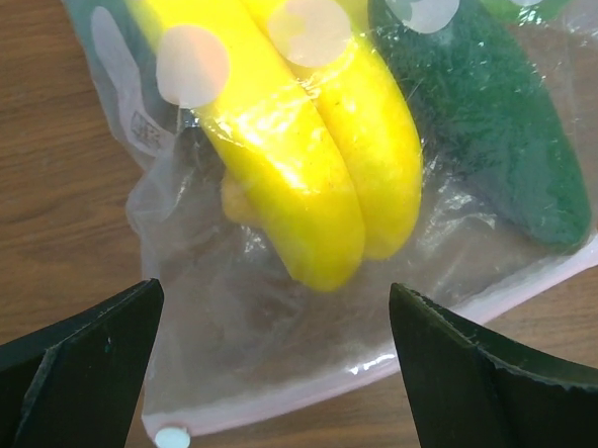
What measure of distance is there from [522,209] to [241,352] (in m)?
0.161

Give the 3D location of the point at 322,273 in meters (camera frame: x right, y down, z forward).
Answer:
(0.009, 0.020, 0.155)

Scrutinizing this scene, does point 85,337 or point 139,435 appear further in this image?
point 139,435

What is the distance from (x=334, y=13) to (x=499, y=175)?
0.100m

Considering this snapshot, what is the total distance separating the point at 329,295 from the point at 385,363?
0.047 m

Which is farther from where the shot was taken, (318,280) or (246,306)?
(246,306)

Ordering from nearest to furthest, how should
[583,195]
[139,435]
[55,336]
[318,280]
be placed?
[55,336]
[318,280]
[583,195]
[139,435]

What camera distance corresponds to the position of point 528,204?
182 millimetres

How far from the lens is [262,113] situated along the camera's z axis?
0.412ft

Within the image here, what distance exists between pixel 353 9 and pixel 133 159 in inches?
5.85

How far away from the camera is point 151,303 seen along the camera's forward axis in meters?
0.138

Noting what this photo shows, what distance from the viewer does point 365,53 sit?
13.4cm

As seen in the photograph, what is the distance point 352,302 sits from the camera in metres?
0.221

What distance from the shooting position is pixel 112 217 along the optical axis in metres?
0.223

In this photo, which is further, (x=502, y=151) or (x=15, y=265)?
(x=15, y=265)

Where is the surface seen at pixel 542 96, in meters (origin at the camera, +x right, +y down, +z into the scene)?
(0.095, -0.050, 0.153)

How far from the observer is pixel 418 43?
13.9 cm

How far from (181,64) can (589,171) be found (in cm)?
22.7

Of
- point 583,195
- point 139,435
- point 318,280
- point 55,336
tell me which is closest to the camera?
point 55,336

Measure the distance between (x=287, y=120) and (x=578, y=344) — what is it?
212mm

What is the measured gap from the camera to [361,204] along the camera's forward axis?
0.149 m

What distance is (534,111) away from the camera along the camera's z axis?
15.3 cm

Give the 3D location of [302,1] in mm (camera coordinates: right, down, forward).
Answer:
(1, -73, 129)
